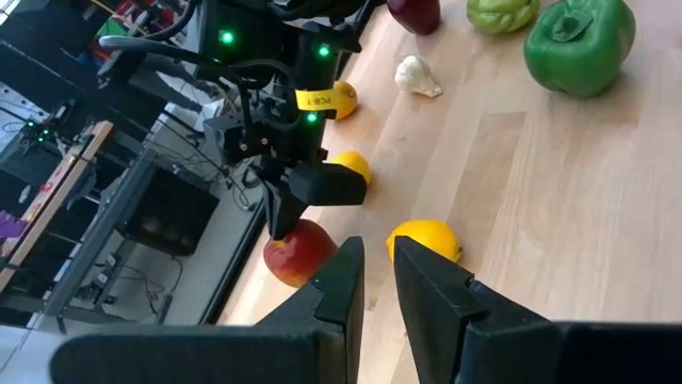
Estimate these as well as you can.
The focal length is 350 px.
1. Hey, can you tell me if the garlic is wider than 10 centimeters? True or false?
False
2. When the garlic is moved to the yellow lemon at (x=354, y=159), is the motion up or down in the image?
Down
